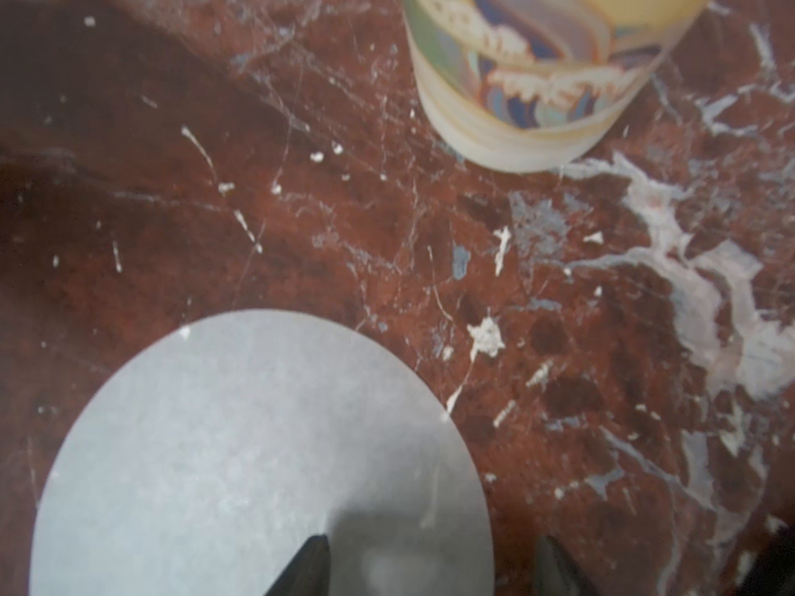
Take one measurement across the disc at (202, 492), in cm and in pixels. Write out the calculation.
Physical size ≈ 11.8 cm
Endpoints: (43, 492), (483, 492)
Size in the image = 483 − 43 = 440 px
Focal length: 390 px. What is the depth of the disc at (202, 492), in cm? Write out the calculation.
Distance = focal length × physical size ÷ size in the image = 390 × 11.8 ÷ 440 = 10.5 cm
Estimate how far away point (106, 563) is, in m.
0.102
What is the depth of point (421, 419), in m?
0.103
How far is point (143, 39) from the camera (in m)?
0.120
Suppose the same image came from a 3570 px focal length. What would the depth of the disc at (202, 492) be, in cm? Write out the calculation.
Distance = focal length × physical size ÷ size in the image = 3570 × 11.8 ÷ 440 = 95.7 cm
